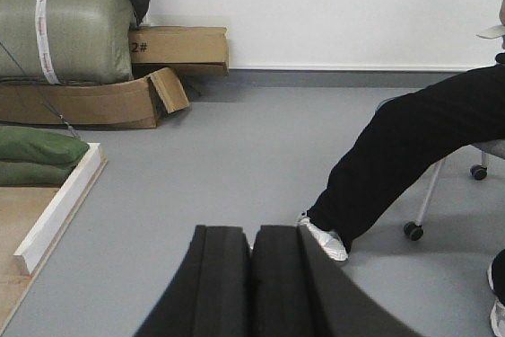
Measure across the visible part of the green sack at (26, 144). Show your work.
Real size: about 12.7 cm
Edges: (25, 161), (27, 128)
Apparent size = sqrt((27 - 25)^2 + (161 - 128)^2) = 33 px
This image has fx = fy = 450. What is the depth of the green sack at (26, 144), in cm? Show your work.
Distance = focal length * real size / apparent size = 450 * 12.7 / 33 = 173.2 cm
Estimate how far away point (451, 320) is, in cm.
117.6
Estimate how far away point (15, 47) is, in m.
1.91
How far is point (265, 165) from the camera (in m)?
1.83
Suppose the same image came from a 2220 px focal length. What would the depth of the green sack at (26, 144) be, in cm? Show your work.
Distance = focal length * real size / apparent size = 2220 * 12.7 / 33 = 854.4 cm
